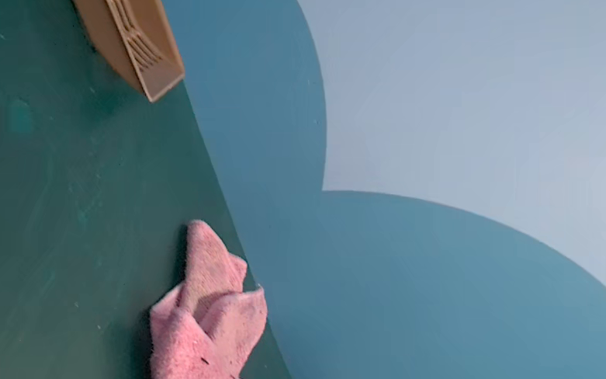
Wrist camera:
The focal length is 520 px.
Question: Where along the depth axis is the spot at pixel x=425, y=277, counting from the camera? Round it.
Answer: About 21 inches from the camera.

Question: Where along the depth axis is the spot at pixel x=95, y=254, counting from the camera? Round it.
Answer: About 10 inches from the camera.

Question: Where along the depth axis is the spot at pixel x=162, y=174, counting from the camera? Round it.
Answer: About 14 inches from the camera.

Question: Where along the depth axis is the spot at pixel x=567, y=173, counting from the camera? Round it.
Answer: About 20 inches from the camera.

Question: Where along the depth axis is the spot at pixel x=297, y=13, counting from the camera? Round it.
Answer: About 19 inches from the camera.

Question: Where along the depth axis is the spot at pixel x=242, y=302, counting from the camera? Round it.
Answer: About 15 inches from the camera.

